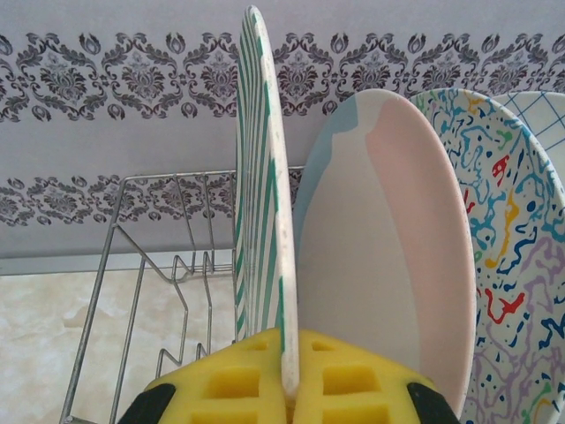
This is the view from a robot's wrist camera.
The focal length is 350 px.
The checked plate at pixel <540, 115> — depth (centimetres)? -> 22.4 centimetres.
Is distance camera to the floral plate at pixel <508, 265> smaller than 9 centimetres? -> No.
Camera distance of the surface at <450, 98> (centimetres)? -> 21.4 centimetres.
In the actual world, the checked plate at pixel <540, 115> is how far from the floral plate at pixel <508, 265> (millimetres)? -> 118 millimetres.
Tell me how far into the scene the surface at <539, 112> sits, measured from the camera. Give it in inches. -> 8.8 inches.
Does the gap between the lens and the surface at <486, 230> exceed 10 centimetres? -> Yes.
